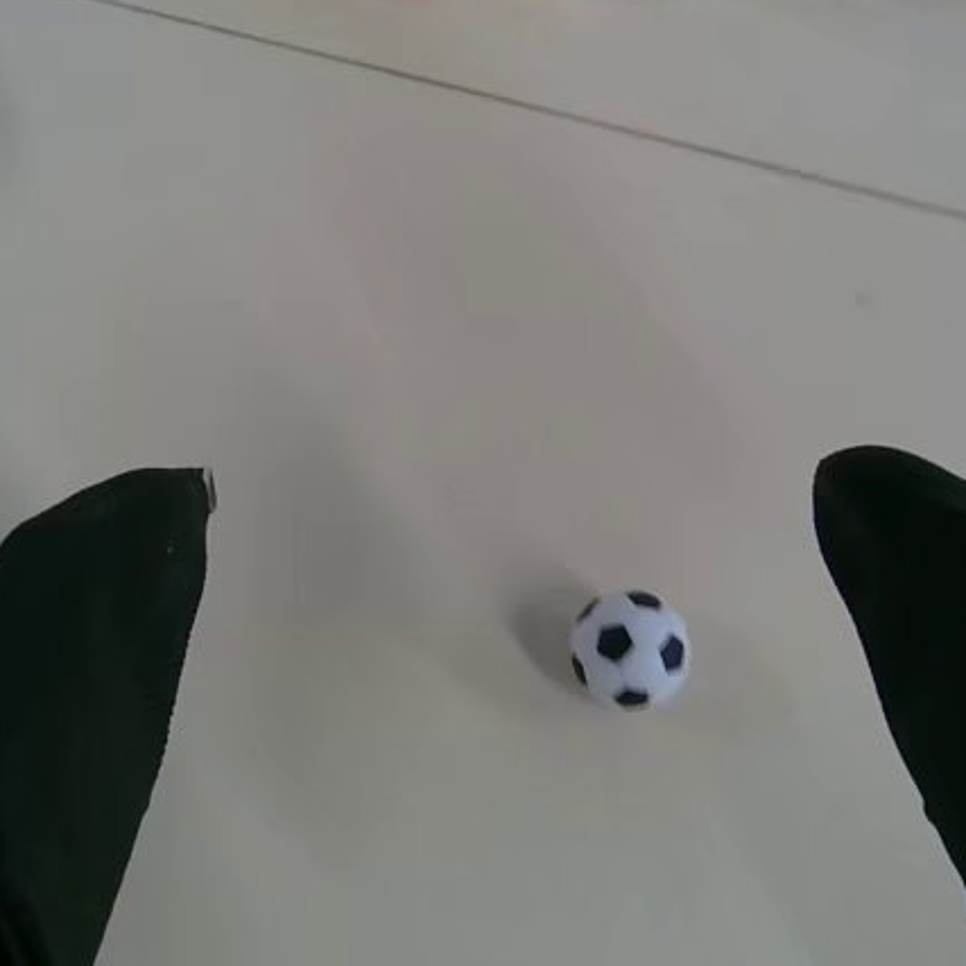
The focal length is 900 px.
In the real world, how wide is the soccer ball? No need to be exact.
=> 2 cm.
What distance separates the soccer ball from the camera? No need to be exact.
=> 16 cm.
